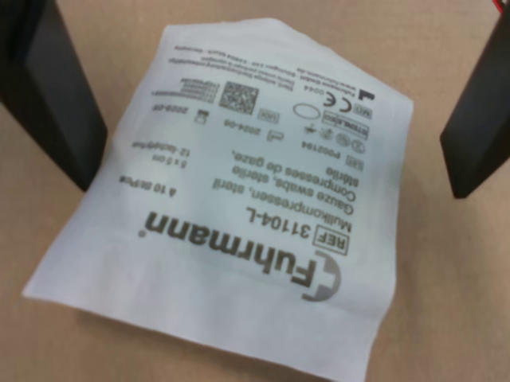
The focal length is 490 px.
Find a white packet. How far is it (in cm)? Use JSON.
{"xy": [230, 206], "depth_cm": 10.6}
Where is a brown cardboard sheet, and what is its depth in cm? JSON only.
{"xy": [445, 303], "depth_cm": 13.2}
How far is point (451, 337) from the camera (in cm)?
12.7
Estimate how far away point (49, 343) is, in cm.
11.2
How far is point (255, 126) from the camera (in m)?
0.116
